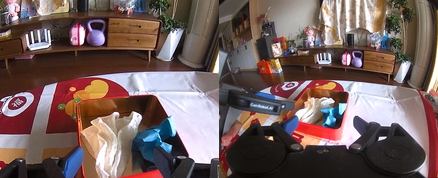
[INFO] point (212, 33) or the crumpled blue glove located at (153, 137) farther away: point (212, 33)
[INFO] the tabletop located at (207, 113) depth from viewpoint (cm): 41
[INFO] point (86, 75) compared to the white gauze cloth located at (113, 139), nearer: white gauze cloth located at (113, 139)
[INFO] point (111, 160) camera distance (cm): 25
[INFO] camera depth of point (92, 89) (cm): 47
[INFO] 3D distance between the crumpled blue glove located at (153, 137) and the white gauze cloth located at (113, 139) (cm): 7
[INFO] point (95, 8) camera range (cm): 163
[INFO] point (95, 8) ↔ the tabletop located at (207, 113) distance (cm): 161
